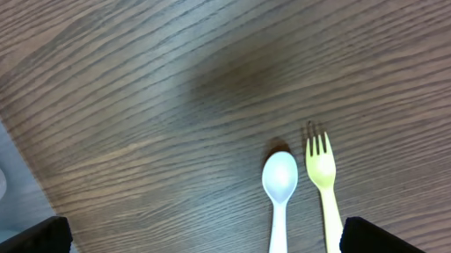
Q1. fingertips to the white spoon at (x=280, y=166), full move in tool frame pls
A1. 7.1 centimeters right; 6.7 centimeters down; 14.9 centimeters forward

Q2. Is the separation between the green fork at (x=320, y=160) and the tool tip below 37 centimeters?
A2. yes

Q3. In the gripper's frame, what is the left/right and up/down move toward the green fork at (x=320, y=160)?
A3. 10.7 centimeters right; 6.2 centimeters down

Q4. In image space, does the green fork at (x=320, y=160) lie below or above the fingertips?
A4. above

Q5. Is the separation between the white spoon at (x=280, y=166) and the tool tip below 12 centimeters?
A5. no

